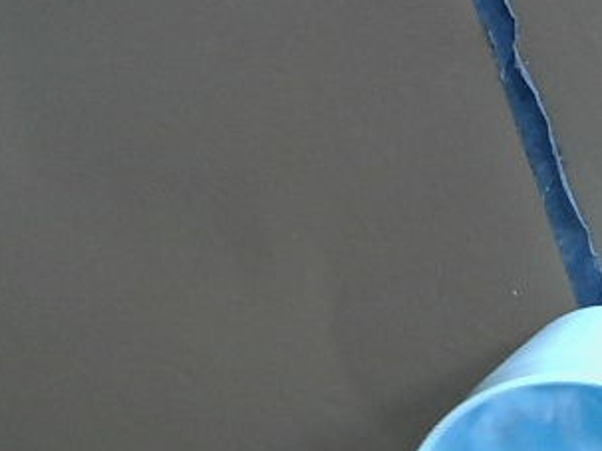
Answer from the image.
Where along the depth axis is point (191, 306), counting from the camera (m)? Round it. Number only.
0.30
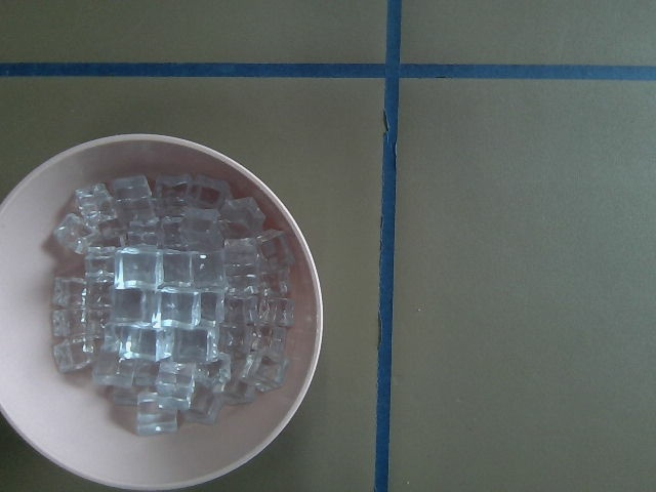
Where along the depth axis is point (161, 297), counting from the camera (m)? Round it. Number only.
0.31
